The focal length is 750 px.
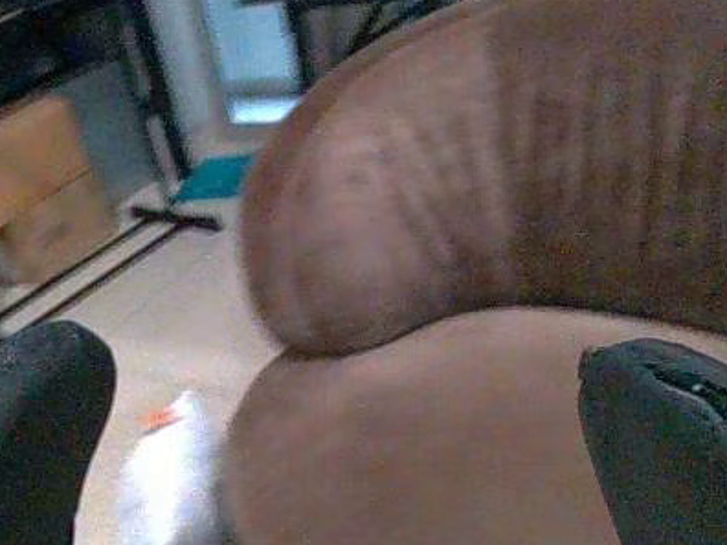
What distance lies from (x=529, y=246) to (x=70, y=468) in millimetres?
871

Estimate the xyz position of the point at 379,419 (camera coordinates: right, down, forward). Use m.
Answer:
(0.016, 0.152, 0.773)

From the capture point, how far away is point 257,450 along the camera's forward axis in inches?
31.18

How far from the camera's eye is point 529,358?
835 millimetres

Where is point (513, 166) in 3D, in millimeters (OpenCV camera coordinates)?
(171, -122, 895)

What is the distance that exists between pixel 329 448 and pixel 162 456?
205 mm

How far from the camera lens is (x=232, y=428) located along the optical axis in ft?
2.796

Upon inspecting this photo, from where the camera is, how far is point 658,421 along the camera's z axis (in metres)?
0.084

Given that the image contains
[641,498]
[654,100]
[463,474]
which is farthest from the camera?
[654,100]

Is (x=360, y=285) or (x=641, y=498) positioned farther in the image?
(x=360, y=285)

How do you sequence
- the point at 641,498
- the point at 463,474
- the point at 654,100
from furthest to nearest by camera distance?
the point at 654,100 > the point at 463,474 > the point at 641,498

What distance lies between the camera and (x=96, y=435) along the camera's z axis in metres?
0.093

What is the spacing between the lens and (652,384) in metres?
0.086

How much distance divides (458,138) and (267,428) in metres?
0.400

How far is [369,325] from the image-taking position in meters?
0.908

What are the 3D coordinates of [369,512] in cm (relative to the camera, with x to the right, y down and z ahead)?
(0.6, 21.8, 67.1)

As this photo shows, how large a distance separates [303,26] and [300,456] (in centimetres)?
75.2

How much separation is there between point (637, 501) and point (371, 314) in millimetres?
815

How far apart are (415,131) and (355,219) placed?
0.126m

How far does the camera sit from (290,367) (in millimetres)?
913

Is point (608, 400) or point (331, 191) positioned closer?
point (608, 400)

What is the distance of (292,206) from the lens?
2.801 feet

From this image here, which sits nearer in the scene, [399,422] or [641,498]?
[641,498]
